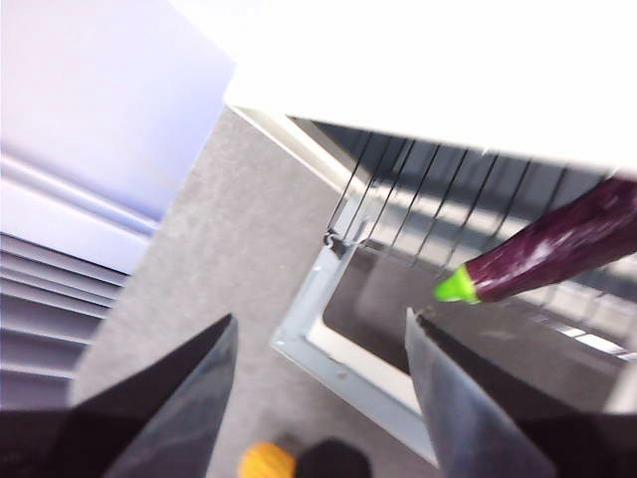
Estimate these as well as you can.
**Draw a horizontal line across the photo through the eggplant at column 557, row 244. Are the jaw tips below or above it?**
below

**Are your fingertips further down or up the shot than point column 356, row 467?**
up

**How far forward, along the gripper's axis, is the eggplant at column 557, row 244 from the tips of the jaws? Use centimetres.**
10.5

